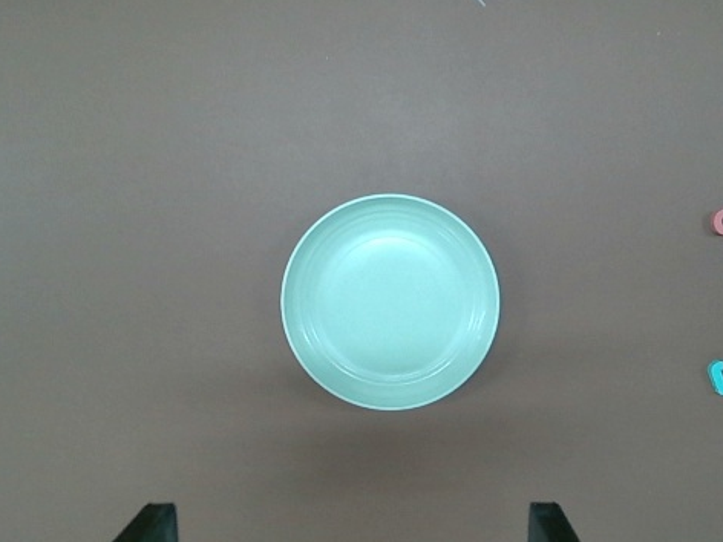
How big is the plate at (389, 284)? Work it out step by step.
Real size ≈ 19.5 cm
Edge pixels: (282, 302), (498, 302)
Size in the image = 498 - 282 = 216 px
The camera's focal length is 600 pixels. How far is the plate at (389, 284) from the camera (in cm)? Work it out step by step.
Depth = focal length · real size / size in the image = 600 · 19.5 / 216 = 54.2 cm
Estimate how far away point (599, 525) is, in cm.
58.3
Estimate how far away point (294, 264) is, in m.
0.535
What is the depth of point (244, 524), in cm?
58.5
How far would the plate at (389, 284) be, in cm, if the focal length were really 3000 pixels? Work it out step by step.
Depth = focal length · real size / size in the image = 3000 · 19.5 / 216 = 270.8 cm
